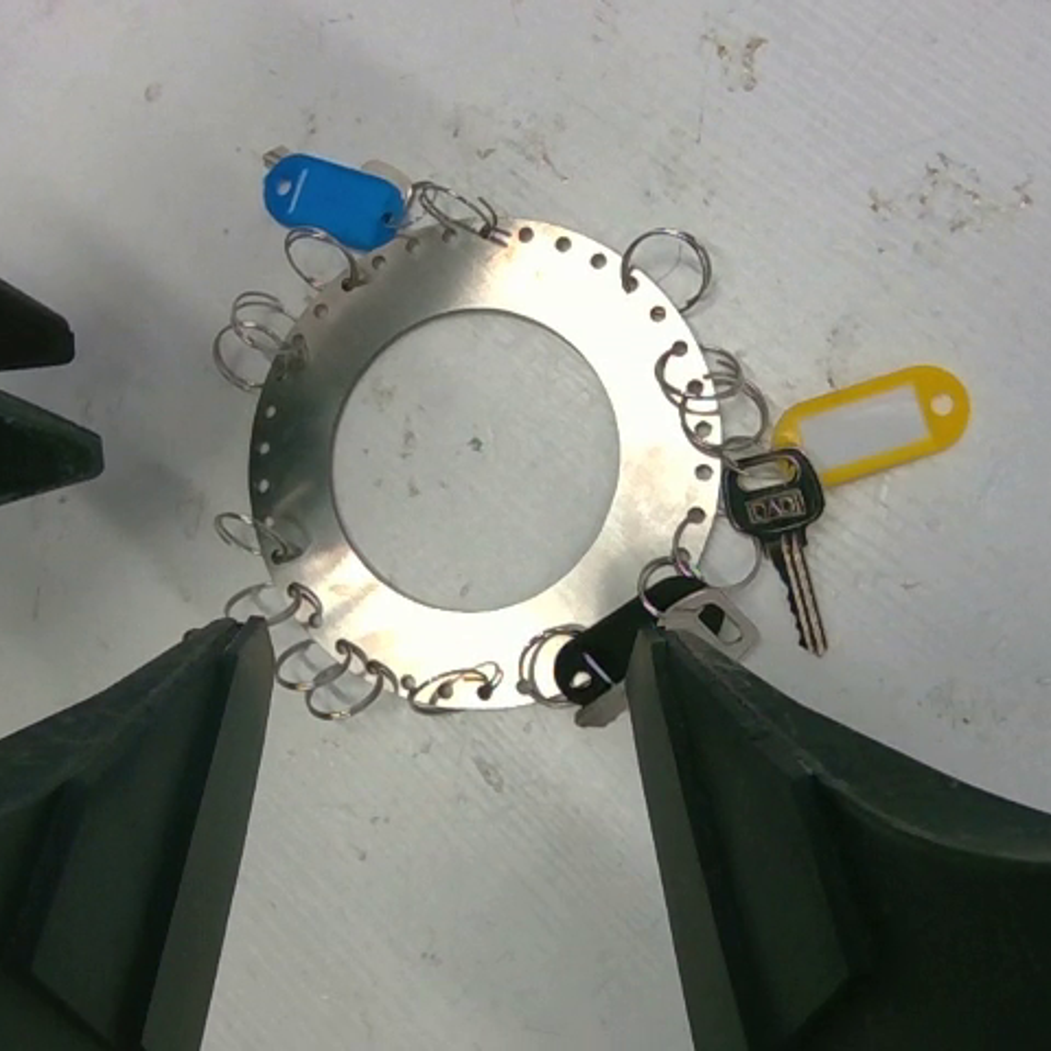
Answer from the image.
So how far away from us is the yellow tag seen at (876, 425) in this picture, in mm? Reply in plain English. The yellow tag seen at (876, 425) sits 240 millimeters from the camera.
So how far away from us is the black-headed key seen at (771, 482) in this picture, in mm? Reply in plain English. The black-headed key seen at (771, 482) sits 244 millimeters from the camera.
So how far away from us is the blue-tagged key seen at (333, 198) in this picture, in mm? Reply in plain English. The blue-tagged key seen at (333, 198) sits 286 millimeters from the camera.
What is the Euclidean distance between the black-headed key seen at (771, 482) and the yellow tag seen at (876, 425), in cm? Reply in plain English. The real-world distance between the black-headed key seen at (771, 482) and the yellow tag seen at (876, 425) is approximately 3.0 centimeters.
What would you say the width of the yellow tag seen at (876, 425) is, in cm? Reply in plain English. The physical width of the yellow tag seen at (876, 425) comes out to 2.2 centimeters.
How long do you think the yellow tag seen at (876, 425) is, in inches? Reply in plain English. At full length, the yellow tag seen at (876, 425) measures close to 1.6 inches.
